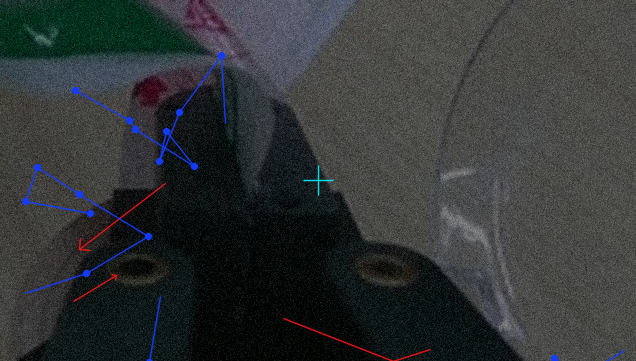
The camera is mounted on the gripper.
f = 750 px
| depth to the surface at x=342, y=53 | 0.37 m |
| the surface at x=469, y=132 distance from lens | 0.16 m |
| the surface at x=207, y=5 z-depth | 0.10 m |
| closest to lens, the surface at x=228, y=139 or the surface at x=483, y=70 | The surface at x=228, y=139 |
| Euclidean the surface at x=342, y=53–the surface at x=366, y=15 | 0.04 m |
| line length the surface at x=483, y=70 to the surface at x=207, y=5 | 0.07 m |
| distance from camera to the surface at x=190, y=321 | 0.07 m |
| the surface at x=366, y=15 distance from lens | 0.40 m |
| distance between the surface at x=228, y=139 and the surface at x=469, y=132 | 0.07 m |
